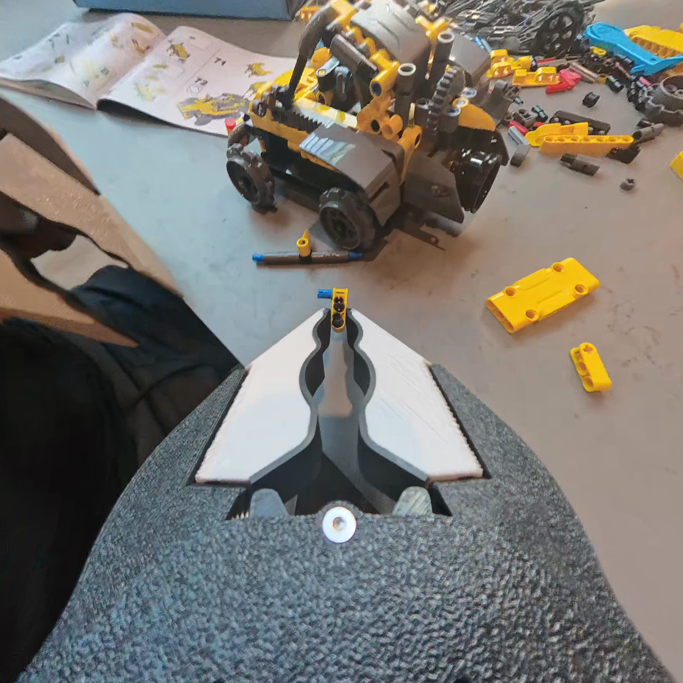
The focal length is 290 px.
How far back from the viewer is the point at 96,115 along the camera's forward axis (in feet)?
0.941

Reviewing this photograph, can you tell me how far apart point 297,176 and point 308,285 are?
0.245 feet

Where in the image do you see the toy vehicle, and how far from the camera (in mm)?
(362, 148), 140 mm

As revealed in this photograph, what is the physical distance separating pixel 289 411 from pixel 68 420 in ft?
0.731

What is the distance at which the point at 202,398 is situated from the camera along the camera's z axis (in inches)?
10.96

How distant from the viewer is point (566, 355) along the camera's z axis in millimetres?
150

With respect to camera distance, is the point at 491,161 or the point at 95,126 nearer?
the point at 491,161

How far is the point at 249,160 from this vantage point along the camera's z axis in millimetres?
181

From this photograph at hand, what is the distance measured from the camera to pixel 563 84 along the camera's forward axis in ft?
0.761

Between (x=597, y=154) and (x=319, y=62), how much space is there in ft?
0.673

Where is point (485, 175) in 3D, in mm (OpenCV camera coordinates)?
(76, -88, 152)

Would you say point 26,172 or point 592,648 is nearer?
point 592,648

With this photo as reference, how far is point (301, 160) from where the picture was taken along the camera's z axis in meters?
0.191

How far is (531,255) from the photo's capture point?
0.579ft

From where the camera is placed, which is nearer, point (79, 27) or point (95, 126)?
point (95, 126)

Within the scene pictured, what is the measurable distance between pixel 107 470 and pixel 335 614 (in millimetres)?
246

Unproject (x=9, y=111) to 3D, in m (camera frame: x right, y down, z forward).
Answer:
(-0.161, -0.111, 0.139)

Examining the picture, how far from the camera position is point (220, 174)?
0.769ft
